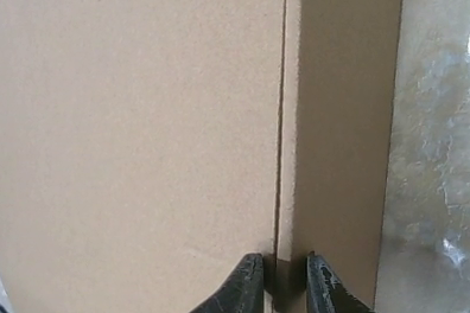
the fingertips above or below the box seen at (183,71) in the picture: below
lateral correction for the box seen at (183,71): left
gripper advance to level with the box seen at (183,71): 0.05 m
